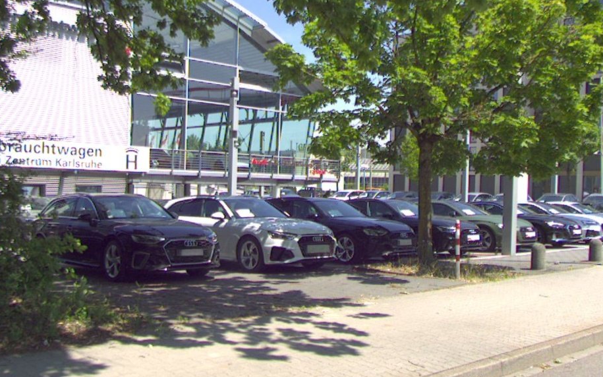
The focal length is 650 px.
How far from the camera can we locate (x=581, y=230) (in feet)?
65.0

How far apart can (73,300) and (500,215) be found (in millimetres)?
13295

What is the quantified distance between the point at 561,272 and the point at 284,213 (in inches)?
205

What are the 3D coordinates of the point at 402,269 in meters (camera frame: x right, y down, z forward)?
(1.74, 1.37, 11.63)

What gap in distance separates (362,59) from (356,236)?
559 cm

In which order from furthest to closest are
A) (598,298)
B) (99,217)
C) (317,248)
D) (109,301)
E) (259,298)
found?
(317,248)
(99,217)
(598,298)
(259,298)
(109,301)

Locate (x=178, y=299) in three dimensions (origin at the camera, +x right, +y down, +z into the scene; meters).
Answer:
(-1.51, 1.31, 7.88)

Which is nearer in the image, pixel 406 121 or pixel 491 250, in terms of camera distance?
pixel 406 121

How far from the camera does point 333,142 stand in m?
12.8

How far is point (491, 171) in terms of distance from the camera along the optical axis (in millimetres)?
13817

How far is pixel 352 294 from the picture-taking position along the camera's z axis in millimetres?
8703

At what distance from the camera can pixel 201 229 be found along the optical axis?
34.3ft

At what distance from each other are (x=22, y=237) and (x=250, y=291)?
3.23m

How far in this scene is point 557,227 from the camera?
19488 mm

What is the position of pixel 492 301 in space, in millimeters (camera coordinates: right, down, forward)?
(2454, 1414, 8724)

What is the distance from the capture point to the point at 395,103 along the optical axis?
14.4 meters

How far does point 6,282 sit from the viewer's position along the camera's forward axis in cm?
590

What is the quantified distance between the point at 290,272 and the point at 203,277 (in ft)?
5.26

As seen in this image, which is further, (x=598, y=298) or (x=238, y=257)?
(x=238, y=257)

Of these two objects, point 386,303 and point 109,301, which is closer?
point 109,301

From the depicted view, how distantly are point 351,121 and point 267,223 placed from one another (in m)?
2.41

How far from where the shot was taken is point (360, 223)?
1382cm

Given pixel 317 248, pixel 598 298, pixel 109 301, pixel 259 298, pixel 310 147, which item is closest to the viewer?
pixel 109 301
